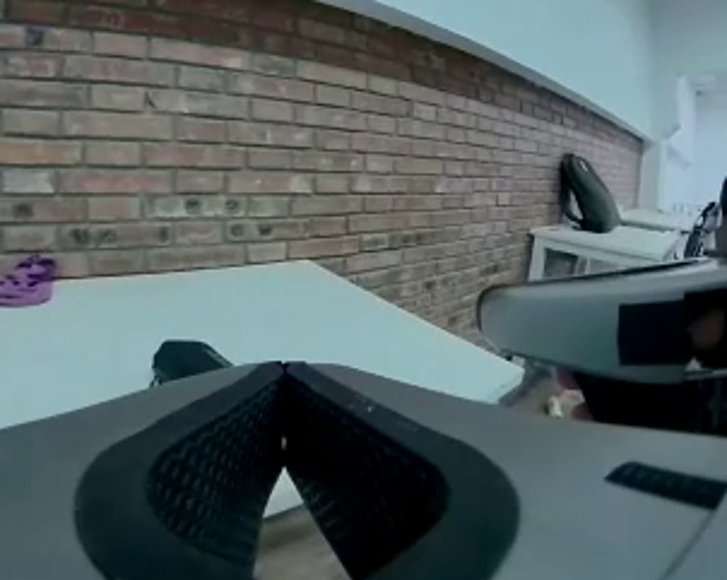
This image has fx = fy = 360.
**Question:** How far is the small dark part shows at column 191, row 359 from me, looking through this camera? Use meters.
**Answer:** 0.38 m.

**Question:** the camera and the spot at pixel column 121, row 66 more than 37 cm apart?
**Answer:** Yes.

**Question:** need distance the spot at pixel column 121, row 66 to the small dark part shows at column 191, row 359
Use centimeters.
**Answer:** 61 cm.

